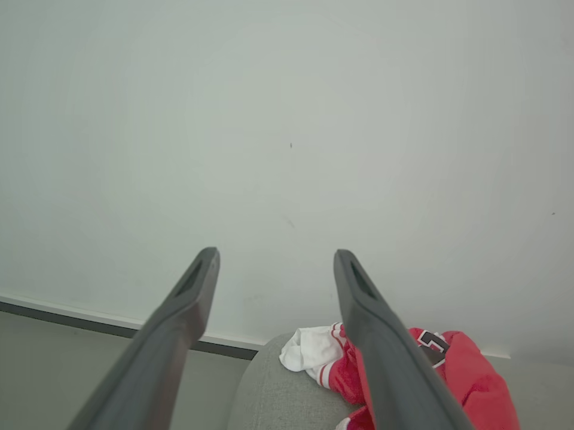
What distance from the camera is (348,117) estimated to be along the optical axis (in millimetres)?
559

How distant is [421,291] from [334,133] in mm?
416

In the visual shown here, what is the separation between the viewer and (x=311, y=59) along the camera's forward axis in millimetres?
531

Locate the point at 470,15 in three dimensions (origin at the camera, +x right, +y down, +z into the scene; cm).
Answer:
(29.1, -31.7, 48.1)

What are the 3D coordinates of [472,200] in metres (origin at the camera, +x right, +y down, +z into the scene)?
(0.365, -0.027, 0.585)

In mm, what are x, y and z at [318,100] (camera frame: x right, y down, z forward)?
(58, -209, 553)

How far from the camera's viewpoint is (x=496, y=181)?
22.23 inches

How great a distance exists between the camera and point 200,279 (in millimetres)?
90

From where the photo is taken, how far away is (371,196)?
0.606 metres

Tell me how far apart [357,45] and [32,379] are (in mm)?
1009

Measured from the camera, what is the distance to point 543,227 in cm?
58.5

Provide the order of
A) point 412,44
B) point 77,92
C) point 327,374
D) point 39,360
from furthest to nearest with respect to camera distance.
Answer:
point 39,360 → point 77,92 → point 412,44 → point 327,374

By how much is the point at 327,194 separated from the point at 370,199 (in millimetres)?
87

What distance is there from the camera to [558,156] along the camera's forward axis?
53.2 cm

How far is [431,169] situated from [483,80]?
0.163 meters

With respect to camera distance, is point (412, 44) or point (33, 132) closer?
point (412, 44)

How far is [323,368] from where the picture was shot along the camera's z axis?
35.8 cm

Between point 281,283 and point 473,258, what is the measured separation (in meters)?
0.429

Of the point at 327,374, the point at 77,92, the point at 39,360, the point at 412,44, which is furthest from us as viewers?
the point at 39,360

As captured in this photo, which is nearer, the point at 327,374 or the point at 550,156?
the point at 327,374

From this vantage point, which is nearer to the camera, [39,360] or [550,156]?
[550,156]

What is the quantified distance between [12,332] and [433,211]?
1.123 metres

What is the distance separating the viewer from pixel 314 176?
602 mm
